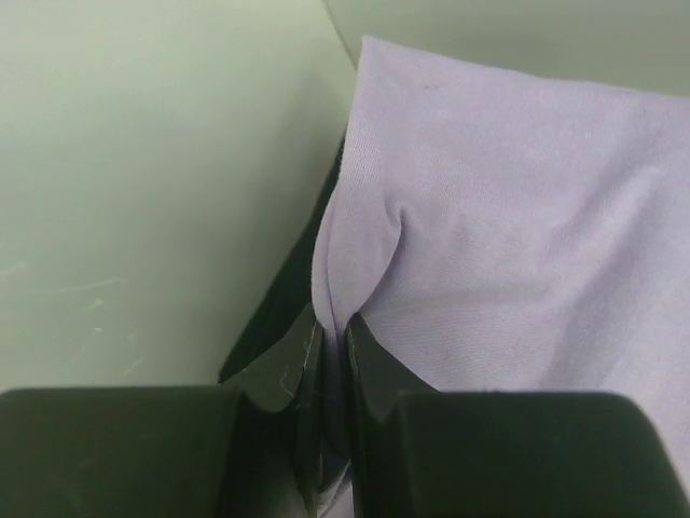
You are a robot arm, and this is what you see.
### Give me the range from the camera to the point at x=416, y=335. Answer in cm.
15.9cm.

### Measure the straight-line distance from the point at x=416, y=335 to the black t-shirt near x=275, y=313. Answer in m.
0.104m.

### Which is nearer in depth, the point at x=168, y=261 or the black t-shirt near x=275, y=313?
The point at x=168, y=261.

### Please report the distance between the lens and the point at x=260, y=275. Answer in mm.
235mm.

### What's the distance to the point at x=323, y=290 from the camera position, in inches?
5.0in.

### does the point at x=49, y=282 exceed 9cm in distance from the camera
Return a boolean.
True

